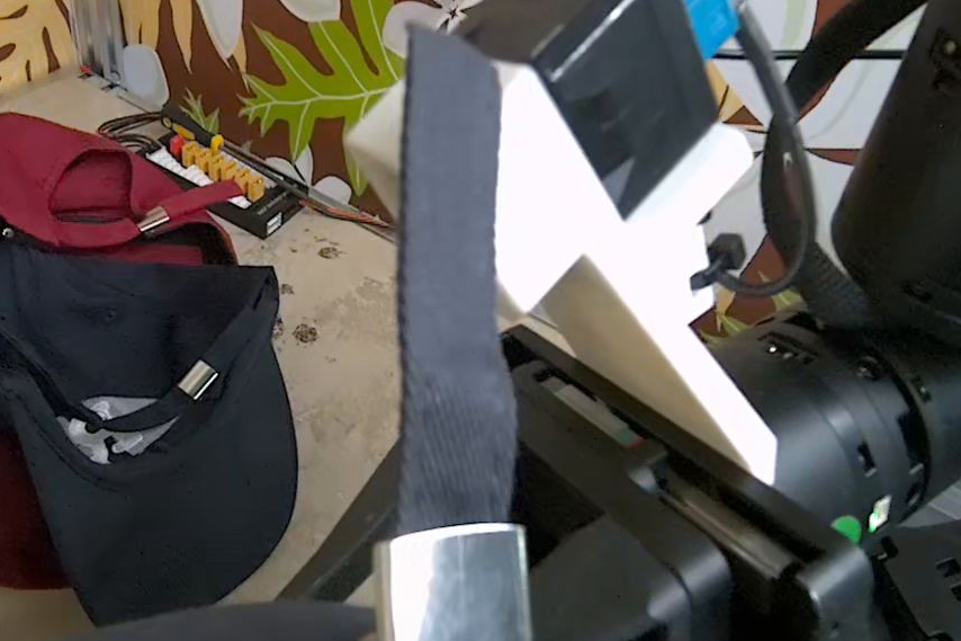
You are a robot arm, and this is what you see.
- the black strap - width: 1.2cm.
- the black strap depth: 8.8cm.
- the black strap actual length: 5.4cm.
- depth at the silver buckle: 8.6cm.
